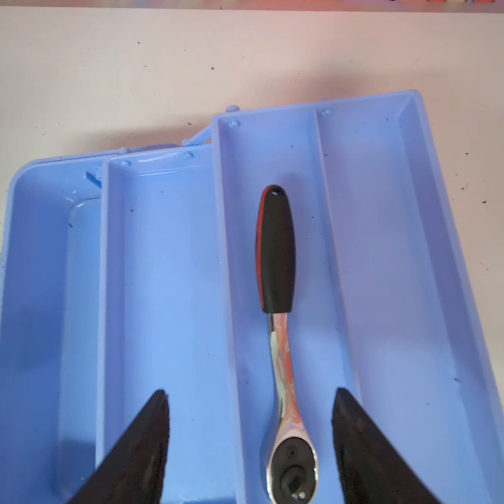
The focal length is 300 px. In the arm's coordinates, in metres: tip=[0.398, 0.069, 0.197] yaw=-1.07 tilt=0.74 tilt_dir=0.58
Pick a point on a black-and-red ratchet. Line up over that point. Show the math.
Black-and-red ratchet: at (293, 463)
Where the gripper would land: (251, 373)
Offset right in the image ≈ 0.021 m
Offset up in the image ≈ -0.035 m
Image right, in the arm's axes = (cos(yaw), sin(yaw)) = (cos(-1.07), sin(-1.07)) = (0.480, -0.877)
Image up, in the arm's axes = (-sin(yaw), cos(yaw)) = (0.877, 0.480)
Move = offset right · image right + offset up · image up = 0.021 · (0.480, -0.877) + (-0.035) · (0.877, 0.480) = (-0.021, -0.035) m
New position = tip + move = (0.398, 0.069) + (-0.021, -0.035) = (0.377, 0.034) m
Length of the move = √((-0.021)² + (-0.035)²) = 0.041 m
Lined up before moving (within 0.02 m)? 0.041 ≥ 0.02, so no
